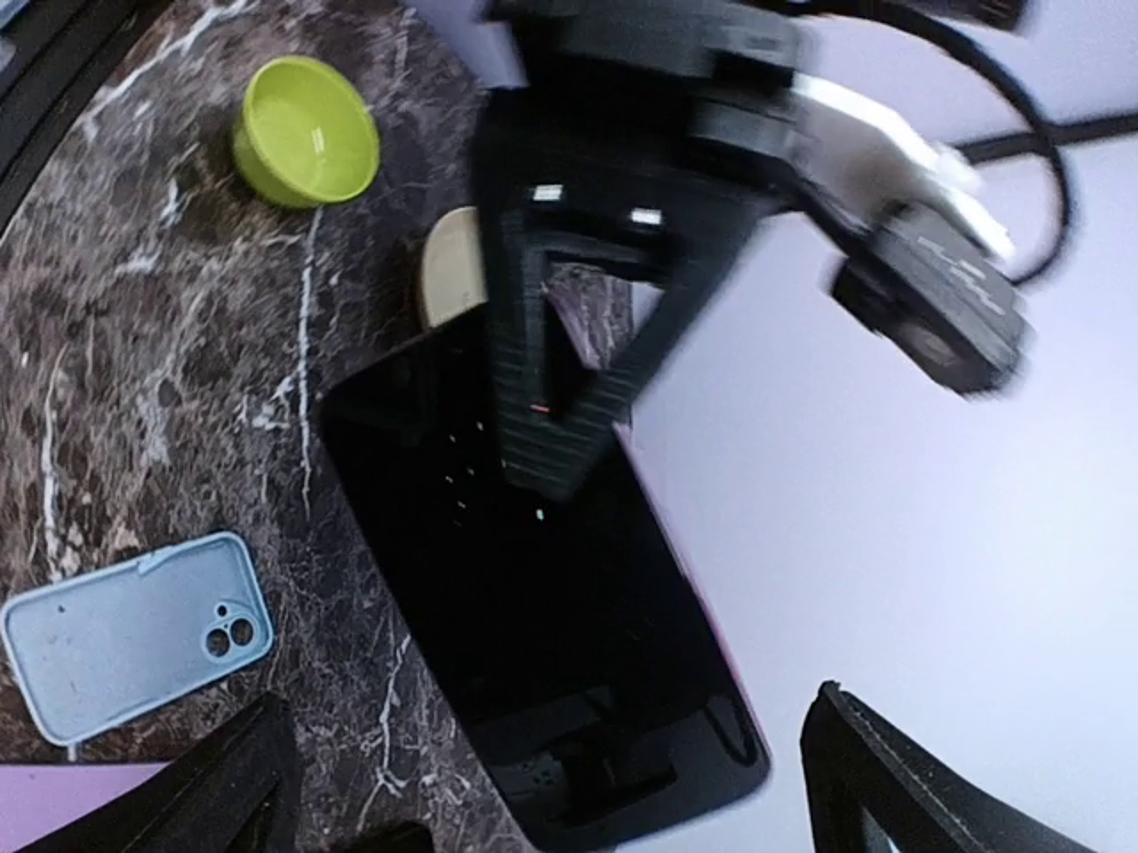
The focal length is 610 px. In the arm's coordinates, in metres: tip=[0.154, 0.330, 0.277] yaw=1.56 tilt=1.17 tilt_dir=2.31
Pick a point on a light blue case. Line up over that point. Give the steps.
Light blue case: at (109, 644)
Spot straight below the gripper: (76, 601)
Offset right in the picture ≈ 0.019 m
Offset up in the picture ≈ -0.021 m
Picture right, in the arm's axes = (cos(yaw), sin(yaw)) = (cos(1.56), sin(1.56)) = (0.011, 1.000)
Picture up, in the arm's axes = (-sin(yaw), cos(yaw)) = (-1.000, 0.011)
Move = offset right × picture right + offset up × picture up = 0.019 × (0.011, 1.000) + (-0.021) × (-1.000, 0.011) = (0.021, 0.019) m
New position = tip + move = (0.154, 0.330) + (0.021, 0.019) = (0.175, 0.349) m
Length of the move = √(0.021² + 0.019²) = 0.028 m
Lined up before the move (within 0.02 m)? 0.028 ≥ 0.02, so no
